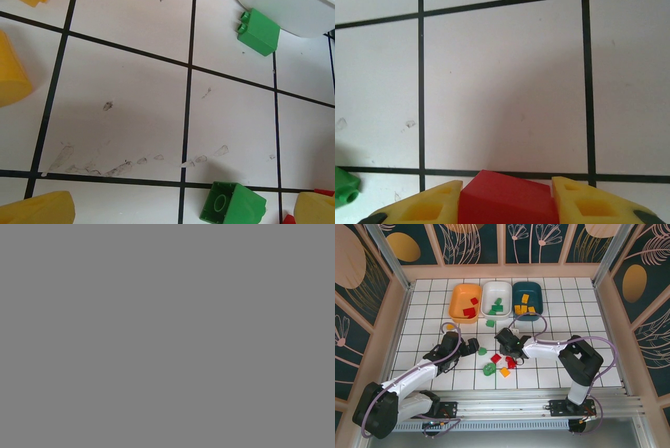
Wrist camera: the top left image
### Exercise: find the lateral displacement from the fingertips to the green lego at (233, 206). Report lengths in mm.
34 mm right

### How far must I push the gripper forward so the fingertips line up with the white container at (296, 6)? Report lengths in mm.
171 mm

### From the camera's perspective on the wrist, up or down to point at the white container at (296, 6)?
Up

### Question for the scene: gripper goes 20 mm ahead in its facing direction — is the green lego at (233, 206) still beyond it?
Yes

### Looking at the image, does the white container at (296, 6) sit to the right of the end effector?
Yes

